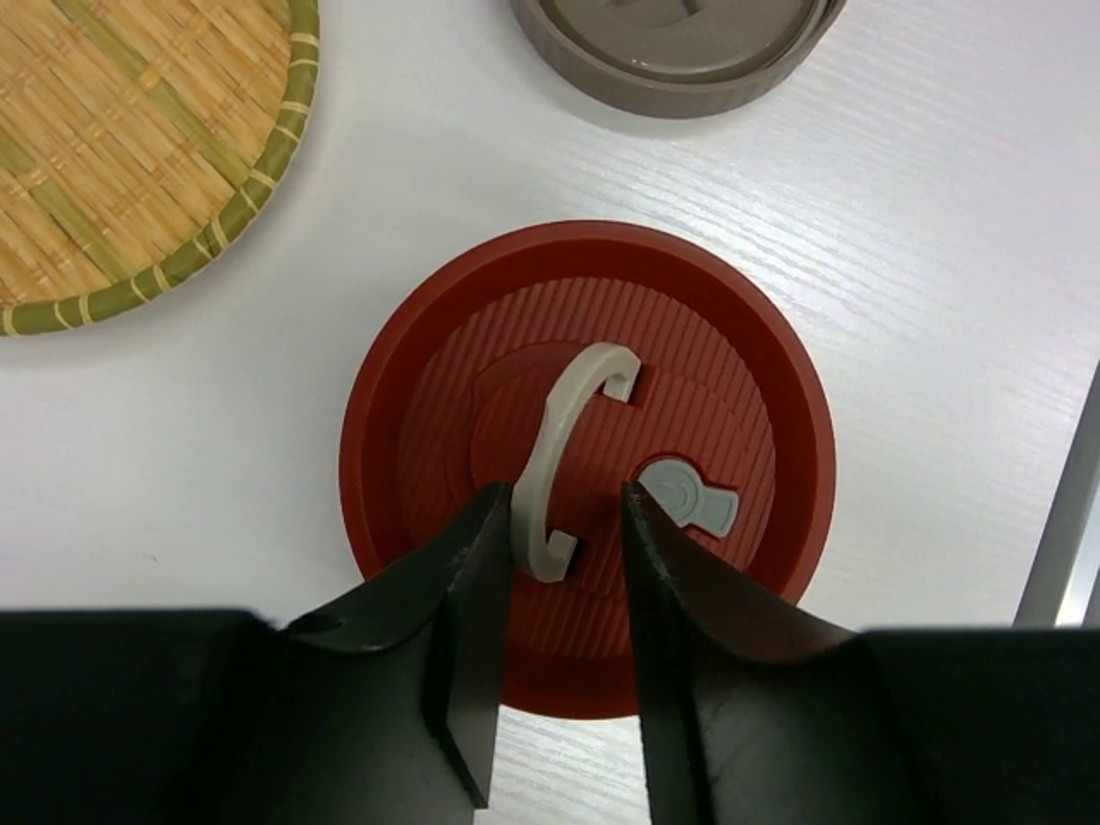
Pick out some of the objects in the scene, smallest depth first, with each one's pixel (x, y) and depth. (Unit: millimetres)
1. red plastic lid: [446, 403], 159 mm
2. woven bamboo tray: [140, 140], 204 mm

